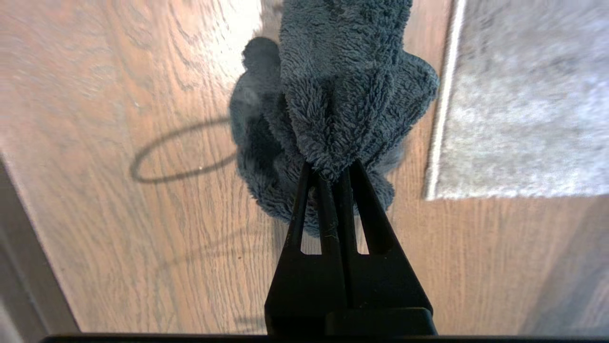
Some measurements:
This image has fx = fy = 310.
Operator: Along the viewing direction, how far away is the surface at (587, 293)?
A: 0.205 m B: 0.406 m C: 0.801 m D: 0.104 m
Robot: B
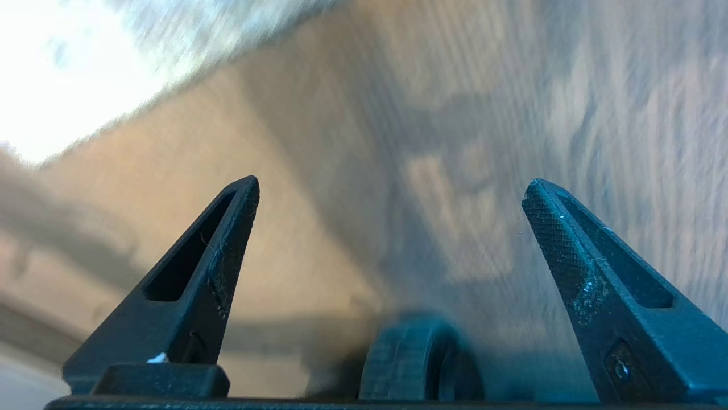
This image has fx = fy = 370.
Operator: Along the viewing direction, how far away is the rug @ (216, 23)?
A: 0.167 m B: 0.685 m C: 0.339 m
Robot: A
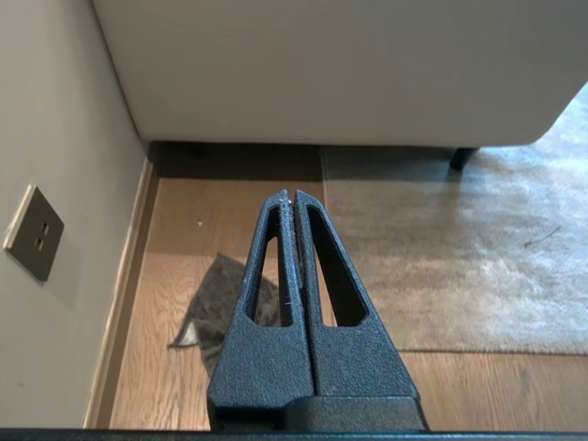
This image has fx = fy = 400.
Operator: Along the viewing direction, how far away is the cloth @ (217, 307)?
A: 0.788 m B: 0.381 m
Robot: A
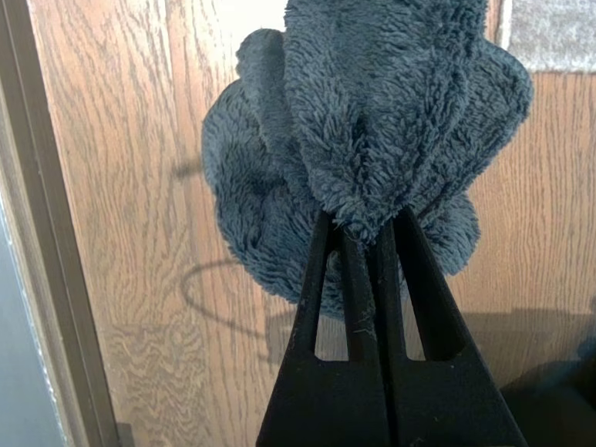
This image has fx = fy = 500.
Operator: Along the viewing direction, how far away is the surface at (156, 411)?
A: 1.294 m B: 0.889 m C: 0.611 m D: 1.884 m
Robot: C
